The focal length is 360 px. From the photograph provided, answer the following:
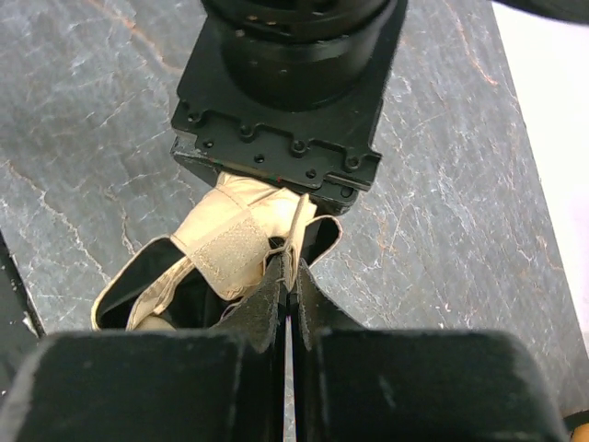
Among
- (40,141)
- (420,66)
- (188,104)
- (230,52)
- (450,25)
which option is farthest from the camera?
(450,25)

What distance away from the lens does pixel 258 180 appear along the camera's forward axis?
14.6 cm

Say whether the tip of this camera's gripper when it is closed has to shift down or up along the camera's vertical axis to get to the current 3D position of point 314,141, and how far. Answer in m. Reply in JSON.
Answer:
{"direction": "up", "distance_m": 0.047}

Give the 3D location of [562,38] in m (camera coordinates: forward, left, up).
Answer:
(0.548, -0.413, 0.282)

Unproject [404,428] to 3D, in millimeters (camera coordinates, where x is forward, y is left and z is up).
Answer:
(29, -9, -17)

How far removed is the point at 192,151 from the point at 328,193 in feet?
0.196

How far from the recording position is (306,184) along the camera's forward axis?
0.134m

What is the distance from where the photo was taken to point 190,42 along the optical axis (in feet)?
0.962

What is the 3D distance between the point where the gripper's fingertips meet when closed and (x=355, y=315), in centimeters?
23.0

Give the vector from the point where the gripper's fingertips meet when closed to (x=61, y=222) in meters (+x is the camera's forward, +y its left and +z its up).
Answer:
(0.083, 0.149, 0.018)

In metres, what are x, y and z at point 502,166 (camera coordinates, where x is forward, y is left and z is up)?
(0.543, -0.319, 0.085)

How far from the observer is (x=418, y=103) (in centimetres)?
44.7

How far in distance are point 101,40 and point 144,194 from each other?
0.375ft

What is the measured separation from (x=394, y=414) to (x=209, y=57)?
0.447 ft

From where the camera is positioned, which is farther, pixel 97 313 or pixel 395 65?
pixel 395 65

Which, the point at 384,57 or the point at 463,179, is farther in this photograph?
the point at 463,179

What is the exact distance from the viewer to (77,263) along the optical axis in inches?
9.26

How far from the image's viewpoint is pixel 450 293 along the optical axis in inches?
17.45

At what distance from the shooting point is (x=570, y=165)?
59.2 cm

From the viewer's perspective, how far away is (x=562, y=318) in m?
0.601

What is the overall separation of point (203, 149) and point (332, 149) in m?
0.048

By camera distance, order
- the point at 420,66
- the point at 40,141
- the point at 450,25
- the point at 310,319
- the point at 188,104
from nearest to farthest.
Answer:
the point at 310,319, the point at 188,104, the point at 40,141, the point at 420,66, the point at 450,25

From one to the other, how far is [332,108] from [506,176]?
1.702 ft

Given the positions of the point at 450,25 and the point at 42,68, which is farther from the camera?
the point at 450,25

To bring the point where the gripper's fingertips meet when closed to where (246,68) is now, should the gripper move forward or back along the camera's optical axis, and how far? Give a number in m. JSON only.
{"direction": "back", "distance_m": 0.034}

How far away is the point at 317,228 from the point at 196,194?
0.148 metres

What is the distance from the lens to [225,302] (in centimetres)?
14.4
